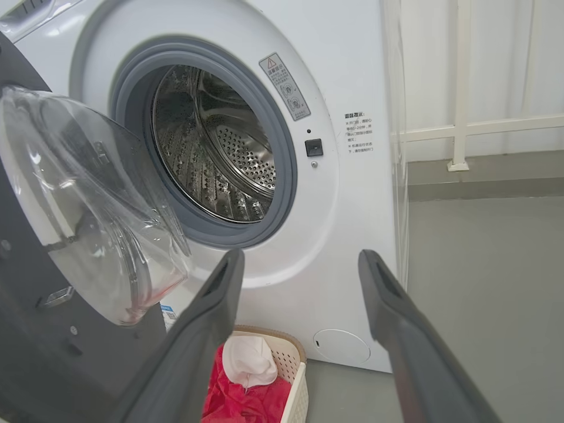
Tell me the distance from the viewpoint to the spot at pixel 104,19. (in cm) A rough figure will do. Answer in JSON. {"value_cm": 35}
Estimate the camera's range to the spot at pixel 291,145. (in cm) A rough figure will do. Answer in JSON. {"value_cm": 36}
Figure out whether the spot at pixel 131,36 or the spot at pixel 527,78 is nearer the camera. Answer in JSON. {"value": "spot at pixel 131,36"}
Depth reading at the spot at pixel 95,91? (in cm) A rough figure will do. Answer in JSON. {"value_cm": 42}
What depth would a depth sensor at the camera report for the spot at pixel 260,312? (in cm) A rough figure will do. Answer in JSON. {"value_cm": 52}
